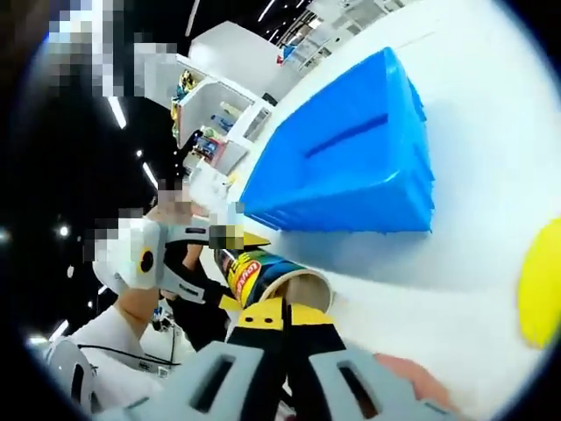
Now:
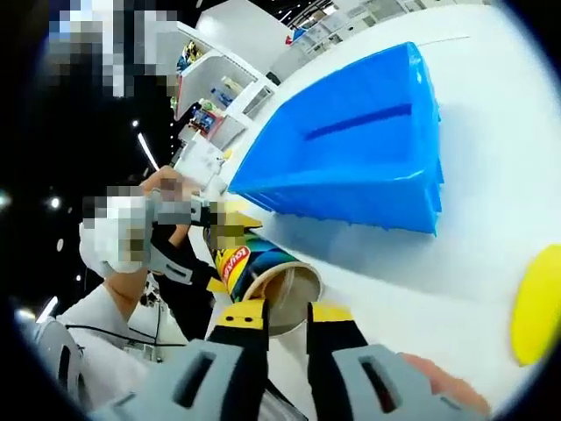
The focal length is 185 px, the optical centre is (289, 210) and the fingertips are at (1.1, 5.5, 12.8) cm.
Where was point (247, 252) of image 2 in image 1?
[258, 266]
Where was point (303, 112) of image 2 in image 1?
[300, 130]
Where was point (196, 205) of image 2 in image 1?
[206, 225]
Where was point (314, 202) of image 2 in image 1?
[314, 216]
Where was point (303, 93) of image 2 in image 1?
[298, 112]
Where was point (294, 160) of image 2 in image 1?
[296, 178]
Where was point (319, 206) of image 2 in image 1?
[320, 219]
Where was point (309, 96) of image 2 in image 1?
[304, 115]
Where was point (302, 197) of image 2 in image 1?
[304, 213]
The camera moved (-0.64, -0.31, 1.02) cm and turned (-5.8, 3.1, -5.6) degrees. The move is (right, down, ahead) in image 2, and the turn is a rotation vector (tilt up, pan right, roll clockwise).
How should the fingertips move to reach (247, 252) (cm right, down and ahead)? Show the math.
Match in image 1: (258, 266)
Lens distortion: small
With the camera's turn undone = (258, 266) rotated by (5.8, -3.1, 5.6) degrees = (244, 243)
Disparity in y = 243 - 252 = -9 px, too small to triangulate
Depth ≈ 13.7 cm
Right of the camera = (x - centre x) · depth / focal length = (247 - 289) · 13.7 / 185 = -3.1 cm
Down from the camera = (y - centre y) · depth / focal length = (252 - 210) · 13.7 / 185 = 3.1 cm
From the fingertips = (right, down, depth) - fingertips = (-3.1, 3.1, 13.7) - (1.1, 5.5, 12.8) = (-4.2, -2.4, 0.9) cm
Would the fingertips close on that exact spot? no
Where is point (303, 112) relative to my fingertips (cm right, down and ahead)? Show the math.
Match in image 1: (300, 130)
Lens distortion: small
With the camera's turn undone = (300, 130) rotated by (5.8, -3.1, 5.6) degrees = (299, 108)
Disparity in x = 299 - 303 = -4 px, too small to triangulate
Depth ≈ 24.8 cm
Right of the camera ≈ 2.1 cm
Down from the camera ≈ -14.7 cm
From the fingertips = (right, down, depth) - fingertips = (2.1, -14.7, 24.8) - (1.1, 5.5, 12.8) = (1.0, -20.2, 12.0) cm
Would the fingertips close on that exact spot? no
